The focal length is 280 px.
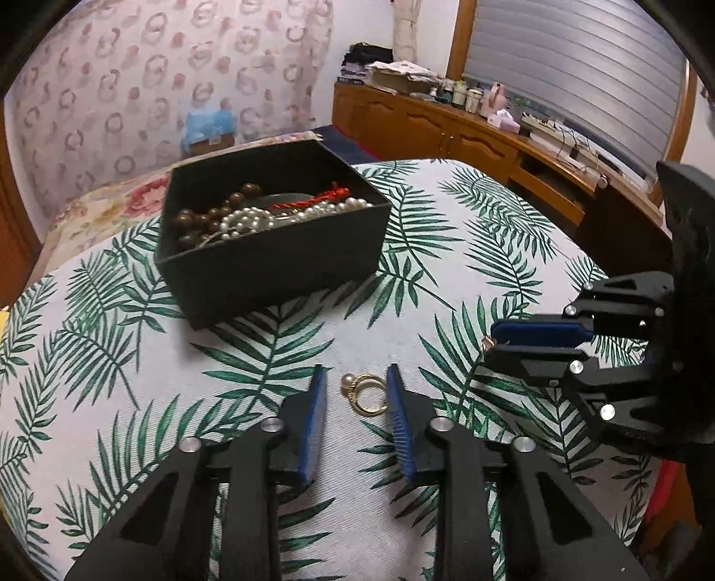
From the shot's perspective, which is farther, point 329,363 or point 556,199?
point 556,199

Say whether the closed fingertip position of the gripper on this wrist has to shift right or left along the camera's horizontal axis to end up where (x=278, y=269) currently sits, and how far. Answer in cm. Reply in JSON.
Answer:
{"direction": "left", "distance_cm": 4.2}

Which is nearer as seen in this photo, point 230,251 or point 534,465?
point 534,465

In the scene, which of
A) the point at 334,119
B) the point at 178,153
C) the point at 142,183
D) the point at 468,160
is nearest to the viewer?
the point at 142,183

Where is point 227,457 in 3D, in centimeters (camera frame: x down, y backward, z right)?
(4.6, -6.7, -3.9)

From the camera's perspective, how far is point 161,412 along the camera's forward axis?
0.361 feet

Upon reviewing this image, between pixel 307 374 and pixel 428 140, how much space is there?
1.546 meters

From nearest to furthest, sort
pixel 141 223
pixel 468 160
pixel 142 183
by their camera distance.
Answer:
pixel 141 223
pixel 142 183
pixel 468 160

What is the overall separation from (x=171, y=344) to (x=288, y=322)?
74mm

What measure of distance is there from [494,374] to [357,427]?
0.290ft

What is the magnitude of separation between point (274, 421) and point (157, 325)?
4.77 inches

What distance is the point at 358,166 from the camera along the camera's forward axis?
0.298 meters

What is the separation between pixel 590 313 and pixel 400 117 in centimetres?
168.4

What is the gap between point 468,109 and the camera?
1229 millimetres

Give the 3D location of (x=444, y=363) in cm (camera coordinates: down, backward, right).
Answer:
(3.4, -15.1, 5.1)

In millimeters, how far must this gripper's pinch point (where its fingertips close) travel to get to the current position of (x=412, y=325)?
54

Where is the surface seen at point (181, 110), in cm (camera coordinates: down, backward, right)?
(-126.3, -117.8, -114.5)

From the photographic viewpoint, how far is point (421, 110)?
122.3 centimetres

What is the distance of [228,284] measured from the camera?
0.431 ft

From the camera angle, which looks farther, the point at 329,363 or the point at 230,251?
the point at 329,363

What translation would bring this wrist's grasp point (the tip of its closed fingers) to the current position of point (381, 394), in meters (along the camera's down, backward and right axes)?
(0.011, -0.005, 0.013)

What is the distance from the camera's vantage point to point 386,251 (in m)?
0.207

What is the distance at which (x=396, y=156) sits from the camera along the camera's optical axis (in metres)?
1.541

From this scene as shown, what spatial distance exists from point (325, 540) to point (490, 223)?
0.301 metres

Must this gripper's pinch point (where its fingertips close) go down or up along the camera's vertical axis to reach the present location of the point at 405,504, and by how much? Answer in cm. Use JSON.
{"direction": "down", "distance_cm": 5.7}

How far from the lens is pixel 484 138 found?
1.026 metres

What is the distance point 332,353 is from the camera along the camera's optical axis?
14.8 cm
